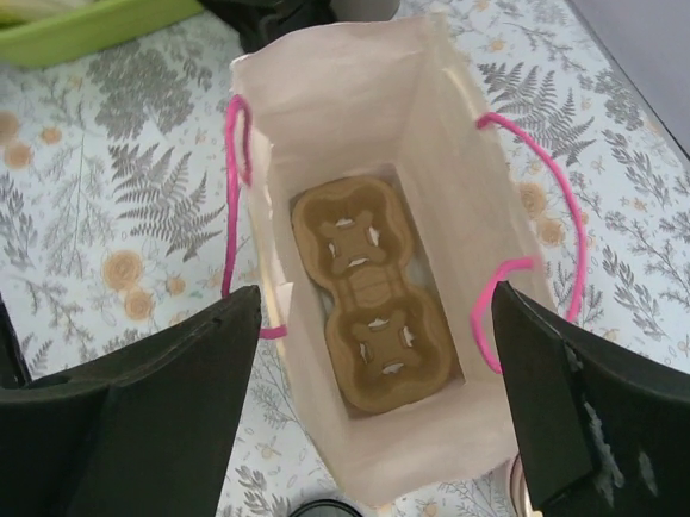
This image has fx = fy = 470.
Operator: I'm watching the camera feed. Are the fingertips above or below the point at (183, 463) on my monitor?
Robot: Above
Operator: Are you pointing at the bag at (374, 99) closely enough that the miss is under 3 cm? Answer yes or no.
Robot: No
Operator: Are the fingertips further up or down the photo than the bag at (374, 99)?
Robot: Down
